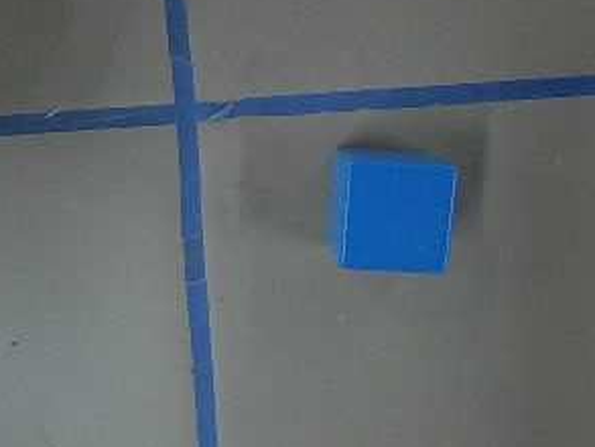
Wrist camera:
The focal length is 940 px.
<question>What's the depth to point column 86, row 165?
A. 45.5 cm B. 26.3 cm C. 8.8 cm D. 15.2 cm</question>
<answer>A</answer>
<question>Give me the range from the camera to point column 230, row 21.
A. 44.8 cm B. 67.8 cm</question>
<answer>A</answer>
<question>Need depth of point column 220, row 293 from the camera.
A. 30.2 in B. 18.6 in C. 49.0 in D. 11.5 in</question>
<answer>B</answer>
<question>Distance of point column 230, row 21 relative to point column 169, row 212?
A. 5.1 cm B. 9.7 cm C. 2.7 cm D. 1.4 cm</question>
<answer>B</answer>
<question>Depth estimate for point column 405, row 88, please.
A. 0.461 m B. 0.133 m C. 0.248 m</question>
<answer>A</answer>
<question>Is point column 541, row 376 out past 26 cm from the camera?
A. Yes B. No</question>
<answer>A</answer>
